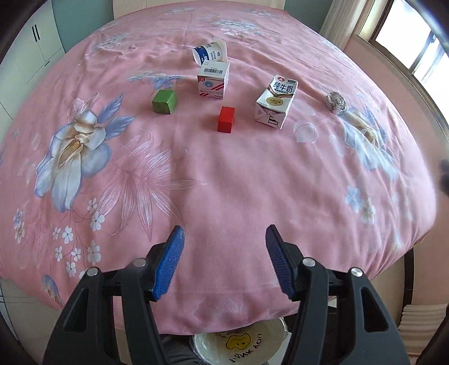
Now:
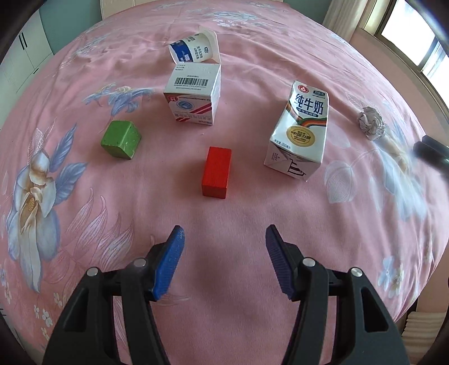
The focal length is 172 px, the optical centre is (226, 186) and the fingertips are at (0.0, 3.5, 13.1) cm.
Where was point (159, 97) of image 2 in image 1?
[189, 81]
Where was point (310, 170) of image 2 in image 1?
[280, 119]
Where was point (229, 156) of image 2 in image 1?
[233, 111]
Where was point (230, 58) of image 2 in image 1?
[234, 60]
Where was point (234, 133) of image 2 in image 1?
[236, 103]
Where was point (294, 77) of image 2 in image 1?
[279, 74]
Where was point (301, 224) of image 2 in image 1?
[277, 149]
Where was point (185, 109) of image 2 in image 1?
[207, 87]
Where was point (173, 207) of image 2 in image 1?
[199, 136]
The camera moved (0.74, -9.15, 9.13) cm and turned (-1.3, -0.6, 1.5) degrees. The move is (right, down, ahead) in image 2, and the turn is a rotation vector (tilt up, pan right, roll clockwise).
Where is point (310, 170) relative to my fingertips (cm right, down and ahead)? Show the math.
Match in image 1: (280, 119)
Lens distortion: too large to triangulate
Estimated depth ≈ 13.6 cm
Right of the camera ≈ 7.2 cm
Down from the camera ≈ -1.4 cm
Offset = (right, down, depth) − fingertips = (7.2, -1.4, 13.6) − (0.0, 3.5, 13.1) = (7.2, -4.9, 0.5) cm
Would closing now pinch that exact spot? no
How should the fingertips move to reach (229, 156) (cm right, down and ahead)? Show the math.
Match in image 1: (233, 111)
Lens distortion: too large to triangulate
Estimated depth ≈ 14.1 cm
Right of the camera = (x − centre x) × depth / focal length = (229 − 226) × 14.1 / 172 = 0.2 cm
Down from the camera = (y − centre y) × depth / focal length = (156 − 186) × 14.1 / 172 = -2.5 cm
Offset = (right, down, depth) − fingertips = (0.2, -2.5, 14.1) − (0.0, 3.5, 13.1) = (0.2, -6.0, 1.0) cm
Would closing now pinch that exact spot? no
